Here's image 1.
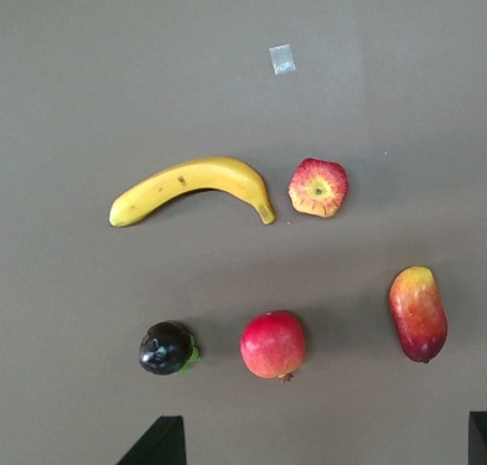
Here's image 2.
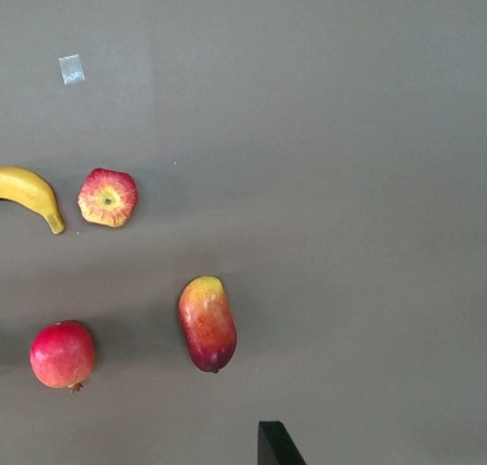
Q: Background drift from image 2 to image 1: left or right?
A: right
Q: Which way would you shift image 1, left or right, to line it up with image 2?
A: left
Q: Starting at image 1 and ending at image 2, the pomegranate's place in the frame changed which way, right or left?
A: left
